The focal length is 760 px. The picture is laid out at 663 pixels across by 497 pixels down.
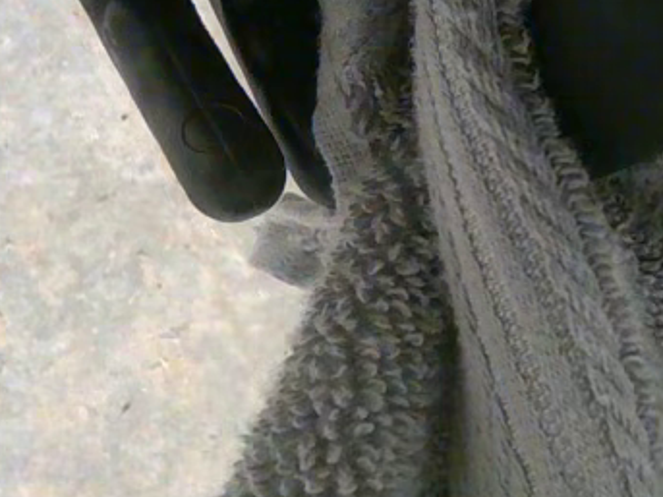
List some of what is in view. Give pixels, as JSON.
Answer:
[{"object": "cloth", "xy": [478, 316]}]

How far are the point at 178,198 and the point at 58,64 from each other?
5.33 inches

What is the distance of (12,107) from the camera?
60.4 cm

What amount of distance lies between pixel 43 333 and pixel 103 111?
0.580 feet

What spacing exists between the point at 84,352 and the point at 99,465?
0.289ft

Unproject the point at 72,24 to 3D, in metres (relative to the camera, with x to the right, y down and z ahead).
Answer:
(-0.199, -0.175, 0.614)

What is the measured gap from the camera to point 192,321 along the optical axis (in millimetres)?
642

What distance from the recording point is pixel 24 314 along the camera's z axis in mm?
611

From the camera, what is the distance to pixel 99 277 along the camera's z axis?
2.046 ft

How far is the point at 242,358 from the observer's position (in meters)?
0.65

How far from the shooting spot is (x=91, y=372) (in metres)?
0.62

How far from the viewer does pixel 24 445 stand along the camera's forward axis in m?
0.61

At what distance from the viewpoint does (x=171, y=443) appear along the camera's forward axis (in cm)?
63.9

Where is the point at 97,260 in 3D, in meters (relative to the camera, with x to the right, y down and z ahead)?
(-0.179, 0.008, 0.623)
